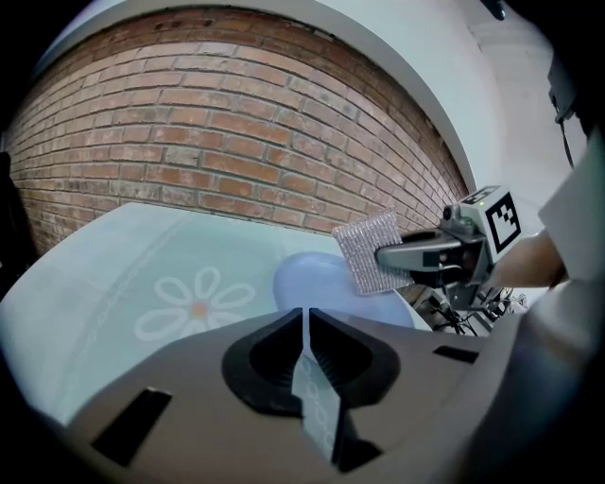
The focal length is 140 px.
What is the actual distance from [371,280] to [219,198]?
17.23 inches

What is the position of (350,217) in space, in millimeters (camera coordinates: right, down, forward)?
(189, -92, 554)

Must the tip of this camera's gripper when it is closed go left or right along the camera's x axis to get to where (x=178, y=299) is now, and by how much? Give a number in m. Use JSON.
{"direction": "left", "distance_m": 0.167}

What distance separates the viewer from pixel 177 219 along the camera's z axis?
0.30 m

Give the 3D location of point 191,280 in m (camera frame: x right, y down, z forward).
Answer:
(-0.163, 0.058, 0.172)

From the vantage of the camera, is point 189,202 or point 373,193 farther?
point 373,193

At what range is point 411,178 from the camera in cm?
55.7

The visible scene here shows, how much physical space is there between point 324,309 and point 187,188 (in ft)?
1.55

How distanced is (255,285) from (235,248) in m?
0.11

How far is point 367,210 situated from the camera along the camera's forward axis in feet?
1.85

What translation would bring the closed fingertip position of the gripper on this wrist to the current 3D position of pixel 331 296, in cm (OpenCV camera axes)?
(4.2, 4.6, 13.1)

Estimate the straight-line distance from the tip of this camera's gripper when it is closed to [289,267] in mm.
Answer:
139

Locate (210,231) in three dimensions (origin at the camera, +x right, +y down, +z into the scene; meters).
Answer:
(-0.224, -0.023, 0.307)

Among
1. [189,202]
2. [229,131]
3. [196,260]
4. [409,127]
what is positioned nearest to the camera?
[196,260]

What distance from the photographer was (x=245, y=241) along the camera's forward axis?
1.047ft

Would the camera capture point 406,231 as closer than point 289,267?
No

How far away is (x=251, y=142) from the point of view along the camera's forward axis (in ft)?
1.11

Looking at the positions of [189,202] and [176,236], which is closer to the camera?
[176,236]

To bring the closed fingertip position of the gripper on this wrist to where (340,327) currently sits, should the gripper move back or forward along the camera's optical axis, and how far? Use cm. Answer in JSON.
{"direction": "back", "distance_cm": 3.9}

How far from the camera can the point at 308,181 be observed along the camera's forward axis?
441mm

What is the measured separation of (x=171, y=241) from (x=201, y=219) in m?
0.13

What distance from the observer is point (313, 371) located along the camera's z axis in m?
0.12

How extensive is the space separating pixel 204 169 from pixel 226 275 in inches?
12.84

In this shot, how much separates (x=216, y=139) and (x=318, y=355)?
49.1 centimetres

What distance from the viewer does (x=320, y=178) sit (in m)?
0.45

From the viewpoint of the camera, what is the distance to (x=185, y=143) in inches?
10.98

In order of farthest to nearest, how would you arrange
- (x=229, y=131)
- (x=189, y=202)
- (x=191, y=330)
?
1. (x=189, y=202)
2. (x=229, y=131)
3. (x=191, y=330)
